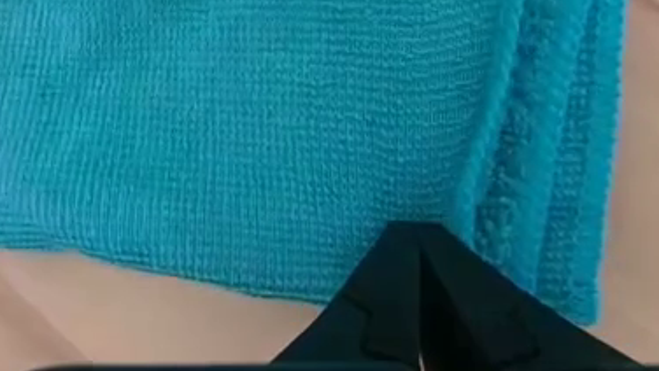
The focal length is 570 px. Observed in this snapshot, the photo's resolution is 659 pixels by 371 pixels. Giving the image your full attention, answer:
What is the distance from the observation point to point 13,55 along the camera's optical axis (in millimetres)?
136

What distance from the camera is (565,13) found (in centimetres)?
10.4

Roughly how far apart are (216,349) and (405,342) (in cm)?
7.6

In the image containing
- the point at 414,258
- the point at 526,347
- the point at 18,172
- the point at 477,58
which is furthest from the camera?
the point at 18,172

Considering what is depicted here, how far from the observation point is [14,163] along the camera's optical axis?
136 mm

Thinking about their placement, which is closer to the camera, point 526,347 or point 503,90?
point 526,347

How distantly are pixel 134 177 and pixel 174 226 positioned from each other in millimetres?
14

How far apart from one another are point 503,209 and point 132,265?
8.1 cm

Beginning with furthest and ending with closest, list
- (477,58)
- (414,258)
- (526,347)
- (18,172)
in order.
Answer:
(18,172) > (477,58) > (414,258) > (526,347)

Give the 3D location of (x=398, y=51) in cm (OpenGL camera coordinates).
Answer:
(1.4, 2.7, -11.3)

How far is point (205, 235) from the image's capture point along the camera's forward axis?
4.93 inches

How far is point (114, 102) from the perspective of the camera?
130 millimetres

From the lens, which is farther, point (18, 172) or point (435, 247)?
point (18, 172)

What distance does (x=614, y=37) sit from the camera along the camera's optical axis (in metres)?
0.10

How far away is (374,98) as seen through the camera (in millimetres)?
115

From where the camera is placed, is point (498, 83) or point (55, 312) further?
point (55, 312)

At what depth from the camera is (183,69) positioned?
12.6 centimetres

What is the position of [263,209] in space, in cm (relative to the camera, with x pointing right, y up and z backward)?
(-1.4, -0.5, -12.2)

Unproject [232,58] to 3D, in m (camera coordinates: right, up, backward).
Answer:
(-0.021, 0.027, -0.123)

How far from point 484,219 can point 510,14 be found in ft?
0.13

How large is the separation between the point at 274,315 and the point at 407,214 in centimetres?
3.7

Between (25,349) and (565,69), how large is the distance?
0.14m

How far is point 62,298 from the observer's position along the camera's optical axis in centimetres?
14.1
